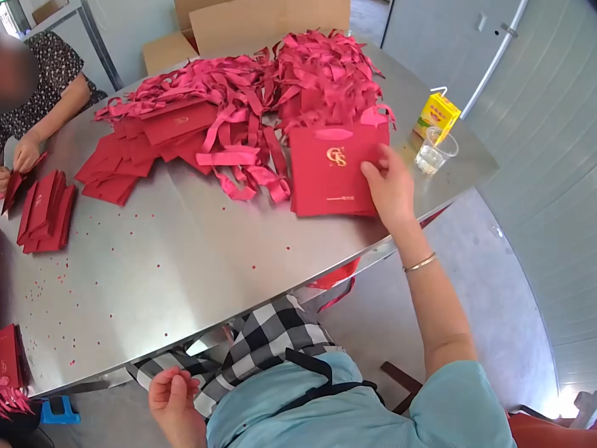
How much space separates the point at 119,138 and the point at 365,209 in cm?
49.3

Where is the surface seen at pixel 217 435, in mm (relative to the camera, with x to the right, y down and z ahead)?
(-119, 328, 291)

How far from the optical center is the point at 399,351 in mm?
1026

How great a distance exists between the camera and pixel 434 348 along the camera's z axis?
0.292 m

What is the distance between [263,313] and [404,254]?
0.300 meters

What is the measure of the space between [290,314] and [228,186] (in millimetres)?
277

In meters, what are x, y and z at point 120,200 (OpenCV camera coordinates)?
(-0.321, -0.051, 0.392)

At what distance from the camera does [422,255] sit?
1.102 feet

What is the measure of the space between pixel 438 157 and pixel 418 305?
12.22 inches

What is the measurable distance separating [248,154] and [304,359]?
1.174ft

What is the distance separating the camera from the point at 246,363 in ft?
1.441

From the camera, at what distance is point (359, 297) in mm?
1131

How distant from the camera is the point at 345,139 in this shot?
401 mm

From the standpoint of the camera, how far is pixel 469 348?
25.9 cm

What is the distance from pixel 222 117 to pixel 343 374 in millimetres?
506

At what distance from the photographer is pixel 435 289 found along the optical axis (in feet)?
1.030

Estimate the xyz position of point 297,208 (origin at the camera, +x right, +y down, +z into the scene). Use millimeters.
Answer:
(-1, -24, 404)

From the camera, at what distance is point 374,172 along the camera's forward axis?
1.276ft
